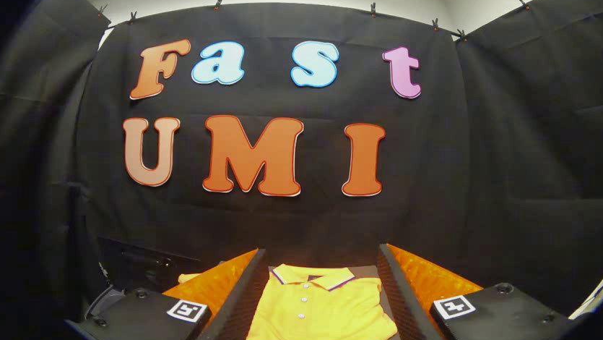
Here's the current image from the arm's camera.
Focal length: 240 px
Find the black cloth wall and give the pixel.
(505,175)
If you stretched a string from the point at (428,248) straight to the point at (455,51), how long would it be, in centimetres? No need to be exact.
119 centimeters
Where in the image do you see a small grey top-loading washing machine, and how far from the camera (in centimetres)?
There isn't a small grey top-loading washing machine in this view.
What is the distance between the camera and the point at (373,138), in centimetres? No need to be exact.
91 centimeters
